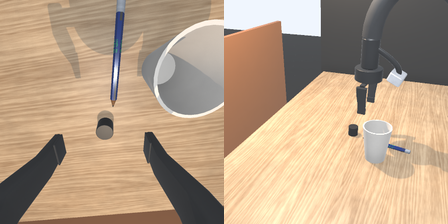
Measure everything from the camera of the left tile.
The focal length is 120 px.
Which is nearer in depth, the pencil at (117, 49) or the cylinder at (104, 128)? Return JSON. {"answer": "pencil"}
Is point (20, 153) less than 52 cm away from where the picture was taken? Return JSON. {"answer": true}
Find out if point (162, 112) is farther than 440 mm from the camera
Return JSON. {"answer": false}
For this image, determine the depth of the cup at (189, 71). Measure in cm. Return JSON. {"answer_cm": 14.9}
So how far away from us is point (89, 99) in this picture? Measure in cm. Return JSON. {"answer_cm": 19.9}
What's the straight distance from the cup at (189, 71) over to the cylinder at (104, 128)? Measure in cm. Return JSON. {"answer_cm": 13.9}
